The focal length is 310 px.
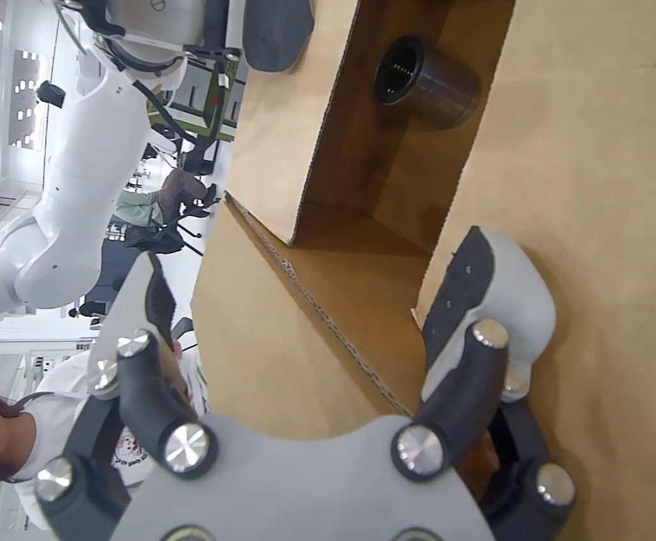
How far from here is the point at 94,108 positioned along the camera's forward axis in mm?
254

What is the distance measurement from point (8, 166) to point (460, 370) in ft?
25.271

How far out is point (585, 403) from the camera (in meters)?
0.081

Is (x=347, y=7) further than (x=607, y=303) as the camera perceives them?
Yes

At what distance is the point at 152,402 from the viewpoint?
0.219 ft

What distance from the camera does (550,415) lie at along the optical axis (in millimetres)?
88

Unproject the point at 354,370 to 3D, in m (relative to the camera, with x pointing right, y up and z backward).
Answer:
(0.010, -0.040, -0.129)

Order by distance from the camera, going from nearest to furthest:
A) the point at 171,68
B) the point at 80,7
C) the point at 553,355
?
1. the point at 553,355
2. the point at 80,7
3. the point at 171,68

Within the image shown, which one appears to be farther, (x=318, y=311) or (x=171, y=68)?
(x=171, y=68)

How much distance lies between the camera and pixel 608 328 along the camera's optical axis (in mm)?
77

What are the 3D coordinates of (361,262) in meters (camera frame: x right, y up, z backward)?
(0.021, 0.006, -0.212)

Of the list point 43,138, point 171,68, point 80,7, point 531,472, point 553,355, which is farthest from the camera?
point 43,138

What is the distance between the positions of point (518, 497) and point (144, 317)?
4.00 inches

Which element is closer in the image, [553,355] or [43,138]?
[553,355]

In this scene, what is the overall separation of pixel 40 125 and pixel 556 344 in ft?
24.335

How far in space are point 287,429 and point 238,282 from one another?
103 mm

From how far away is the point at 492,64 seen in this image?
220mm

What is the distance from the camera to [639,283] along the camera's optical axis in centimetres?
7.3

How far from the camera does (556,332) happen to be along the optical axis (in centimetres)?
8.7

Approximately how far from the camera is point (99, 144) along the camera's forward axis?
28.2 cm

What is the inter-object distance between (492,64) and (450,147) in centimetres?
6.9

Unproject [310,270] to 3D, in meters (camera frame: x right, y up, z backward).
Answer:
(-0.012, 0.001, -0.182)
